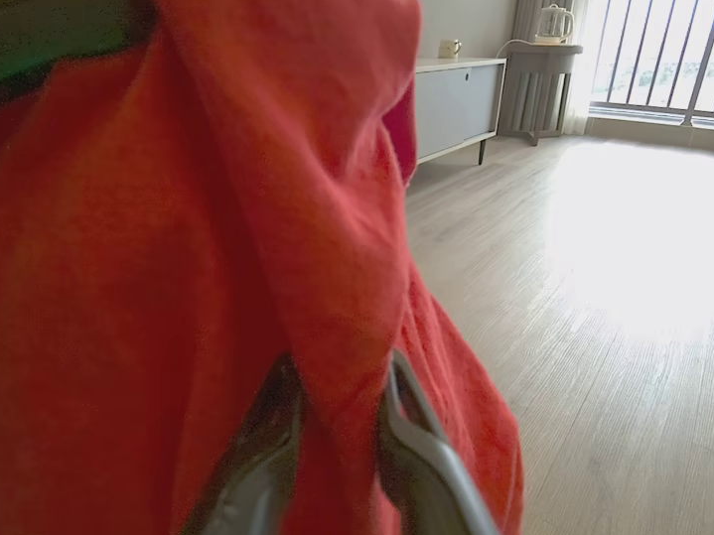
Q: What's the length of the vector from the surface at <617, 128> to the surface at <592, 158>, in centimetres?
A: 66.2 cm.
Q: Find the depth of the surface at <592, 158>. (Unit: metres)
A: 2.767 m.
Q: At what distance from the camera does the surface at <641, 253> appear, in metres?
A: 1.595 m.
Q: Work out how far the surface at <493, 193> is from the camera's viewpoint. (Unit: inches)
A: 85.3 in.
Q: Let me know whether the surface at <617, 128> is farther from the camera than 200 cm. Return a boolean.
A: True
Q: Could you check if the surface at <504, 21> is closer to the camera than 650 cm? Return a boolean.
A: True
